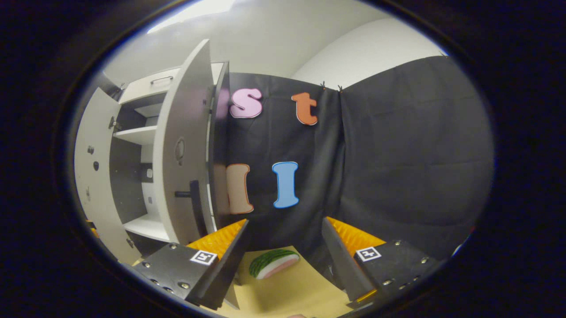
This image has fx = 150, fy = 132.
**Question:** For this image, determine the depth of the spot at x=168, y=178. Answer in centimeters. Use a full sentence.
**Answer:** The distance from the camera to the spot at x=168, y=178 is 14.0 cm.

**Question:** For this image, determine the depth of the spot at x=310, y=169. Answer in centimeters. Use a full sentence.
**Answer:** The distance from the camera to the spot at x=310, y=169 is 89.5 cm.

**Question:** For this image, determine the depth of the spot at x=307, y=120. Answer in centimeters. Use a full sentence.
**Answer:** The distance from the camera to the spot at x=307, y=120 is 89.5 cm.

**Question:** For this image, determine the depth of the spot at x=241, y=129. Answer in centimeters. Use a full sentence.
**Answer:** The distance from the camera to the spot at x=241, y=129 is 75.2 cm.

